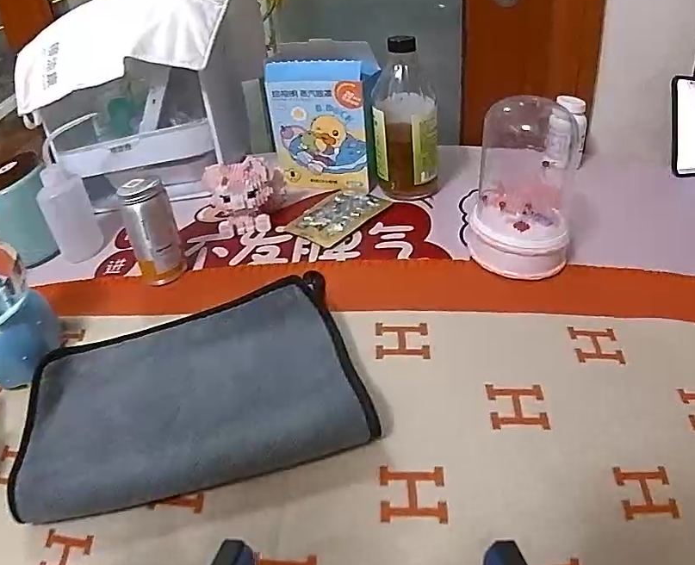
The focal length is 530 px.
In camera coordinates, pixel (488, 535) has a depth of 303 mm.
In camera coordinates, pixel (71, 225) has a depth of 590 mm.
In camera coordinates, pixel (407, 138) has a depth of 577 mm.
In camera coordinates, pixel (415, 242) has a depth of 564 mm.
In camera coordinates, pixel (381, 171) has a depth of 623 mm.
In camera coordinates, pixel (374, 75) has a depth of 577 mm.
